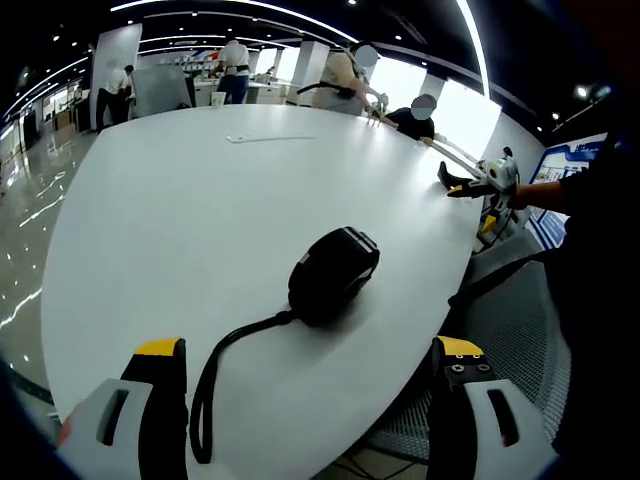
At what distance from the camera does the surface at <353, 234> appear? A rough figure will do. 0.18 m.
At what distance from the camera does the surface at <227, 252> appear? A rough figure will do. 0.24 m.
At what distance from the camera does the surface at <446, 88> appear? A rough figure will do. 3.32 m.
